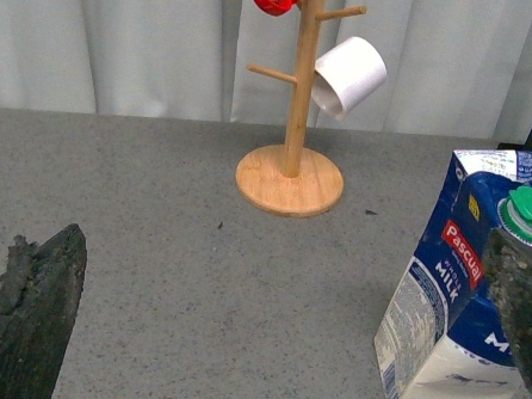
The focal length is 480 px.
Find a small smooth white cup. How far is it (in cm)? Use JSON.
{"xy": [352, 69], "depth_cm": 49.7}
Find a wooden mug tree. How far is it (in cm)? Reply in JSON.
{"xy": [286, 178], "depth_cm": 56.9}
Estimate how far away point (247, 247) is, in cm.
48.8
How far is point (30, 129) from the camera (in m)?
0.65
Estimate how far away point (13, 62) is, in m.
0.66
